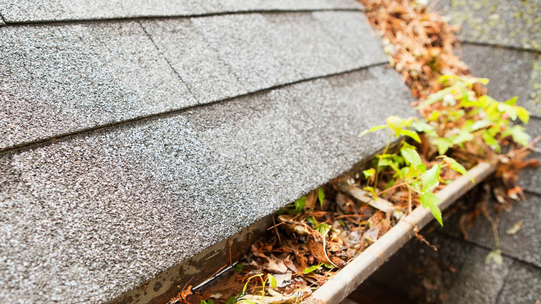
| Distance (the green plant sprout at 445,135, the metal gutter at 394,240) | 285 millimetres |
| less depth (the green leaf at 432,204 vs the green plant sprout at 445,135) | the green leaf |
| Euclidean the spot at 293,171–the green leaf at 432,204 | 183 millimetres |
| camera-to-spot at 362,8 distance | 926 millimetres |
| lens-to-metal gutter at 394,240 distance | 583 millimetres |
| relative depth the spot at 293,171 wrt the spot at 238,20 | -119 millimetres |
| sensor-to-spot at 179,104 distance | 540 millimetres |
